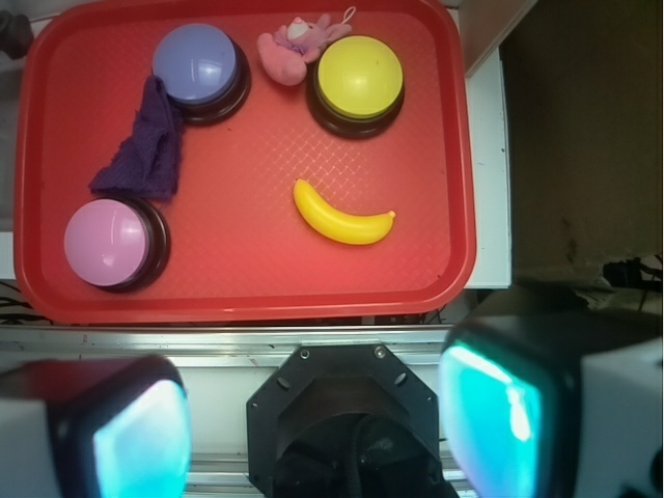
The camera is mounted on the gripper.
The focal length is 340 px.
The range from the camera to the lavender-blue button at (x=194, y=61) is 0.268 meters.
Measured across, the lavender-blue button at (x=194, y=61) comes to 0.068 meters.
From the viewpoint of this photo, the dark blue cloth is 0.277 meters away.
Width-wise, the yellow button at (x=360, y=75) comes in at 0.070 meters.
